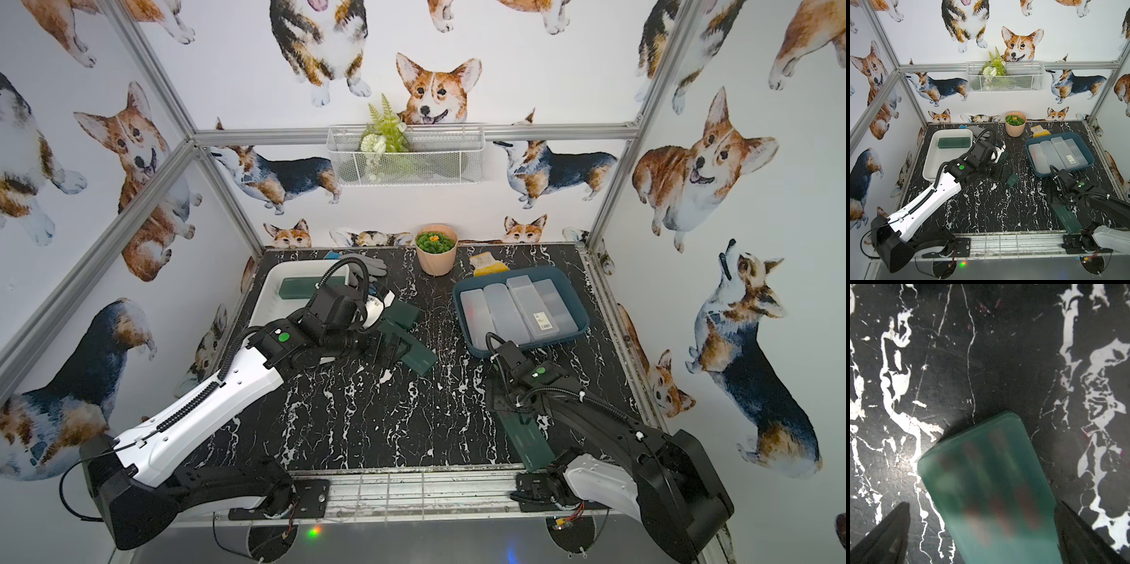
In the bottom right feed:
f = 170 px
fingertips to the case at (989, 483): right: 0.3cm, up: 0.9cm, forward: 1.0cm
